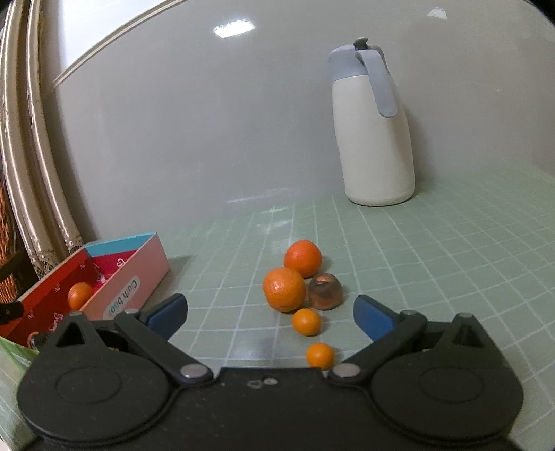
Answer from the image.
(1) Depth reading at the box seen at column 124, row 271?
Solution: 24.7 cm.
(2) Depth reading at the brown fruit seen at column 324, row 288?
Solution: 20.0 cm.
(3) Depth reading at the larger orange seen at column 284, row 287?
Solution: 19.9 cm.
